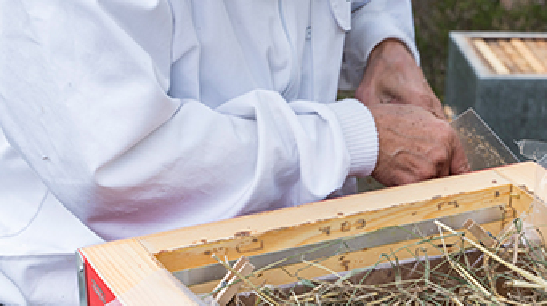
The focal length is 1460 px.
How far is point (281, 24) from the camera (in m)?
1.71
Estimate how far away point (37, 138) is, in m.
1.49
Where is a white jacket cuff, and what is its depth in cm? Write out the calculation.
Location: (358, 135)
Opposite edges: (347, 100), (368, 175)
Apparent size = √((368 − 347)² + (175 − 100)²) = 78 px
Physical size ≈ 8.9 cm
Distance = focal length × physical size ÷ apparent size = 1460 × 8.9 ÷ 78 = 166.6 cm
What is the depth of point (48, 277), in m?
1.67
